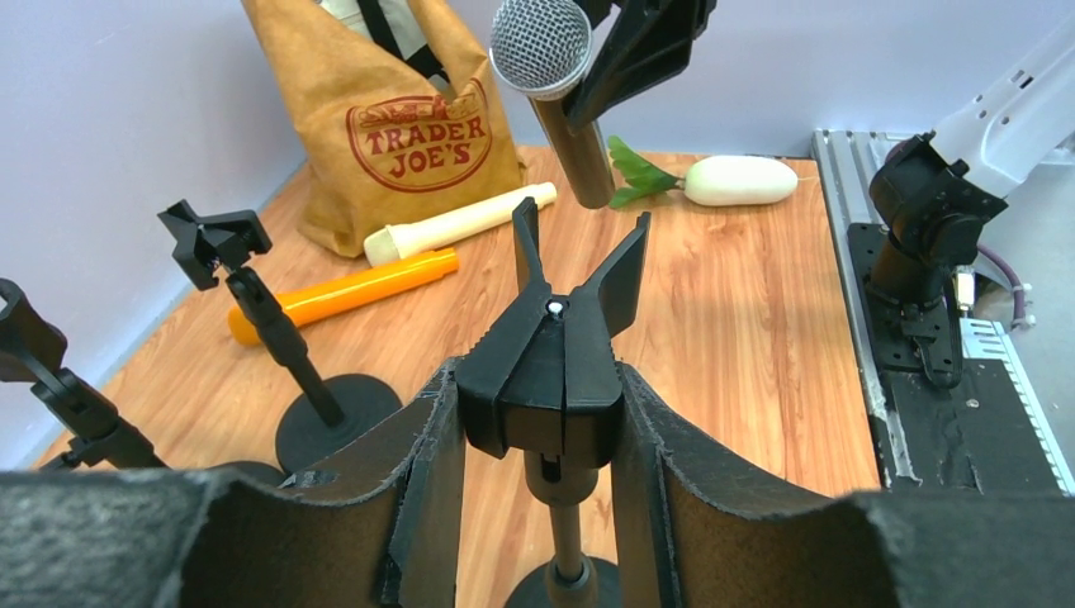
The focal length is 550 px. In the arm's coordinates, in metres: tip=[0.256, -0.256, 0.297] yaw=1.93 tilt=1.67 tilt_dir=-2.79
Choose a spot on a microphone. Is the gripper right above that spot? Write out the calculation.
Microphone: pixel (543, 37)
Where the gripper would land: (542, 373)
Gap right in the image: about 0.001 m
Gap up in the image: about 0.175 m
Image right, in the arm's axes = (cos(yaw), sin(yaw)) = (cos(1.93), sin(1.93)) = (-0.352, 0.936)
Image up, in the arm's axes = (-sin(yaw), cos(yaw)) = (-0.936, -0.352)
Move = gap right * image right + gap up * image up = 0.001 * (-0.352, 0.936) + 0.175 * (-0.936, -0.352) = (-0.164, -0.061) m
Target = tip + move = (0.256, -0.256) + (-0.164, -0.061) = (0.092, -0.317) m
Length of the move = sqrt((-0.164)^2 + (-0.061)^2) = 0.175 m
Lined up (within 0.02 m)? 0.175 >= 0.02, so no
